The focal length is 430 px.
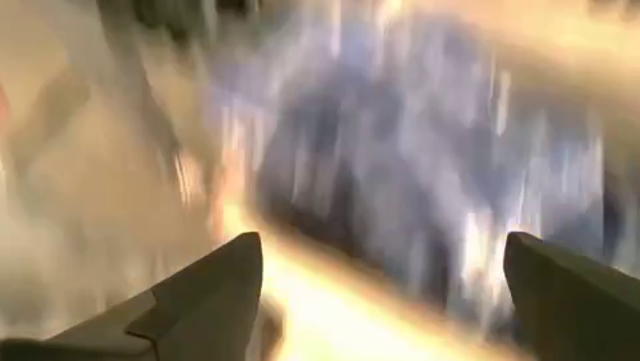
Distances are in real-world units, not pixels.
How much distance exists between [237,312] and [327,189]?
0.230 m

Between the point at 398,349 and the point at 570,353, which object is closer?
the point at 570,353

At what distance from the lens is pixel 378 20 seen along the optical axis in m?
0.383

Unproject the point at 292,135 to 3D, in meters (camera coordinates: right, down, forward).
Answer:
(-0.021, -0.035, 0.338)

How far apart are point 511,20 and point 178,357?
378 millimetres

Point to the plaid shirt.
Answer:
(421, 148)

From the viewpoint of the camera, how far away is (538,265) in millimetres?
88

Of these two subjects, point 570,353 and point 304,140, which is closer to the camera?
point 570,353

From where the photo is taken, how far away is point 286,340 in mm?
248

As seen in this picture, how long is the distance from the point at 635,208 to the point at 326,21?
292mm

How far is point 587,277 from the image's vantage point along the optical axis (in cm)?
7.6

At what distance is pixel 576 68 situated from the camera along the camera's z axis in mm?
338

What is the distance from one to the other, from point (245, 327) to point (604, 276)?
0.072 meters

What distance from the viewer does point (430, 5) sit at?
1.241 ft

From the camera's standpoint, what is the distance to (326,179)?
320 millimetres

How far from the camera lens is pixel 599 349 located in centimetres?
7.0

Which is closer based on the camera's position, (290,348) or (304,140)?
(290,348)

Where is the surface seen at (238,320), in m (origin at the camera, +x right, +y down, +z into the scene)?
(-0.017, 0.029, 0.090)
